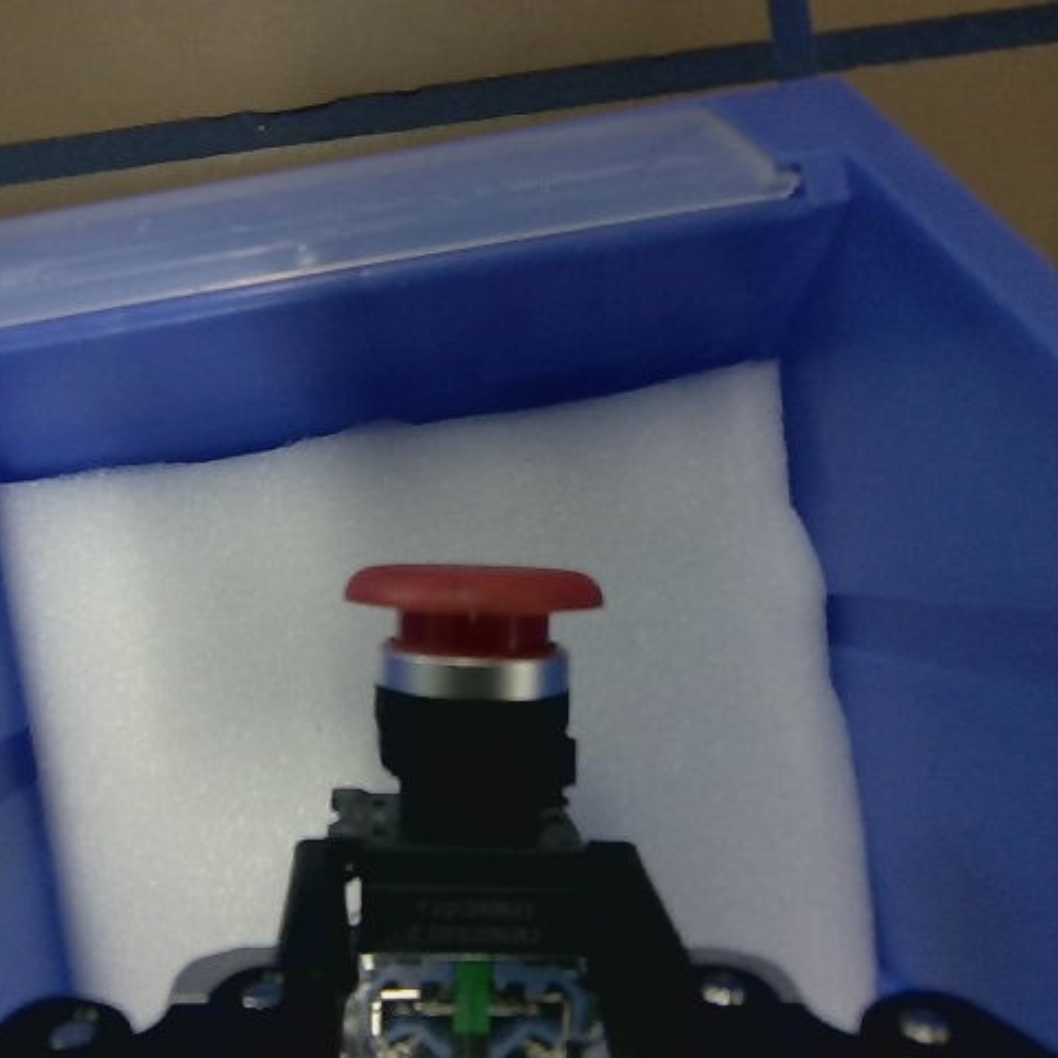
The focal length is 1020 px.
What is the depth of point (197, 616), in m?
0.221
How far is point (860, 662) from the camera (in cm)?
21.0
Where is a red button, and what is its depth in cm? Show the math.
Position in the image: (461, 611)
Endpoints: (474, 565), (474, 655)
Span in pixels = 655 − 565 = 90 px
Actual span ≈ 1.2 cm
Distance from the camera = focal length × actual span ÷ span in pixels = 1020 × 1.2 ÷ 90 = 13.6 cm
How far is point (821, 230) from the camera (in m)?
0.186
